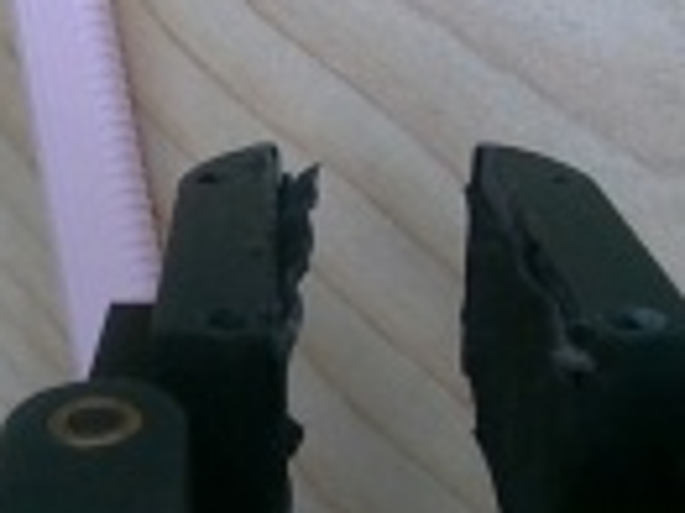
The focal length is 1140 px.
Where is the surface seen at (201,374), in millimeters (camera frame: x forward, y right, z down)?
(76, -9, 8)

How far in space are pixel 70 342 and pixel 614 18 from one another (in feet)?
0.248

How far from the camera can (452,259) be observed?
13.4 cm

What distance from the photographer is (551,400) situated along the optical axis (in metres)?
0.078

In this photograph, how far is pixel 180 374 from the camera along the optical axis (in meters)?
0.076

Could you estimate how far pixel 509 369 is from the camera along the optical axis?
88 millimetres

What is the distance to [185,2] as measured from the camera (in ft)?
0.459

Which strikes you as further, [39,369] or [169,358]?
[39,369]

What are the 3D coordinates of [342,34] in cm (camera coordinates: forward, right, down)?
(13.7, 0.0, -2.7)

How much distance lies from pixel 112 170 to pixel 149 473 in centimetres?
7.4

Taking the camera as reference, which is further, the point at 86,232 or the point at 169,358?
the point at 86,232

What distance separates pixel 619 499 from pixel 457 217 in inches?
2.38

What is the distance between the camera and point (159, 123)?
140mm

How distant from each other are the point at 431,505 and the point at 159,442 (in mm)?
70

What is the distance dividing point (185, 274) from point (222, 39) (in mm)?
64

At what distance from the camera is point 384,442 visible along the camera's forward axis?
0.443 ft

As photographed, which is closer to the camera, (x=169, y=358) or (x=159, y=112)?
(x=169, y=358)

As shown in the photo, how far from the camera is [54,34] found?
137 millimetres

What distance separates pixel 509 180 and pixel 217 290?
0.028 meters

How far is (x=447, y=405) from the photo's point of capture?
0.134m

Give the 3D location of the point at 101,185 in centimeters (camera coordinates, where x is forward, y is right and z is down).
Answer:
(13.6, -2.9, -0.9)
